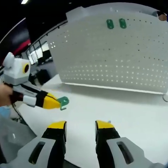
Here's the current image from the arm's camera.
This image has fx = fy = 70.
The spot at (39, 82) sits 2493mm from the camera.
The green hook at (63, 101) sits 180mm from the camera.
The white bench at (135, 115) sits 210mm from the camera.
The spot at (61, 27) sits 298mm from the camera.
